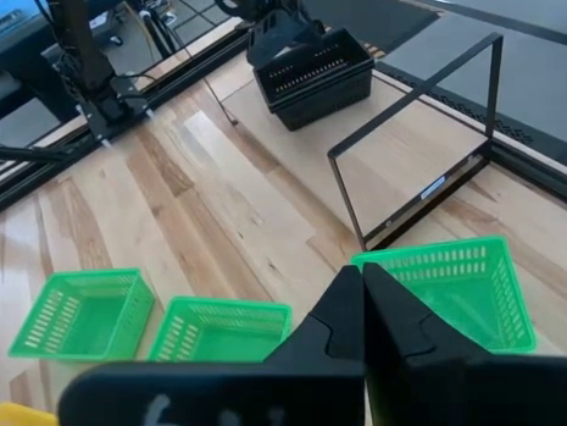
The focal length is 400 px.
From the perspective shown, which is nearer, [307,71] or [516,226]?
[516,226]

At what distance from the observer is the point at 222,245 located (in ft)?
1.840

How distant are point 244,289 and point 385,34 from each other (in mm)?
2195

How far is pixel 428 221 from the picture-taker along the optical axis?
18.33 inches

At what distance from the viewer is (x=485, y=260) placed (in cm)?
38.3

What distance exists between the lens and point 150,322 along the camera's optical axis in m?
0.523

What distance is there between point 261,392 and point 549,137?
97.0 centimetres

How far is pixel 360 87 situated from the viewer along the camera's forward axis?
0.568 meters

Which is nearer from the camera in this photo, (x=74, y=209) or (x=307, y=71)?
(x=307, y=71)

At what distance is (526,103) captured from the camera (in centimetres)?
157.6

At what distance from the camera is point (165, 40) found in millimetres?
1665

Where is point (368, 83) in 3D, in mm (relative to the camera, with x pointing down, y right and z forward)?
(-188, 125, 568)

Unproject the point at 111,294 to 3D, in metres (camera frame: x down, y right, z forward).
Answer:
(0.112, -0.235, 0.564)

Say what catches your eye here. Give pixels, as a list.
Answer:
- wire uprights [495, 90]

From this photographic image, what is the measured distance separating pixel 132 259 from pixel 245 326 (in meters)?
0.247

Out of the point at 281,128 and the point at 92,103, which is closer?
the point at 281,128

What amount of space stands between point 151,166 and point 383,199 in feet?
1.511

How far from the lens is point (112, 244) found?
0.647 metres
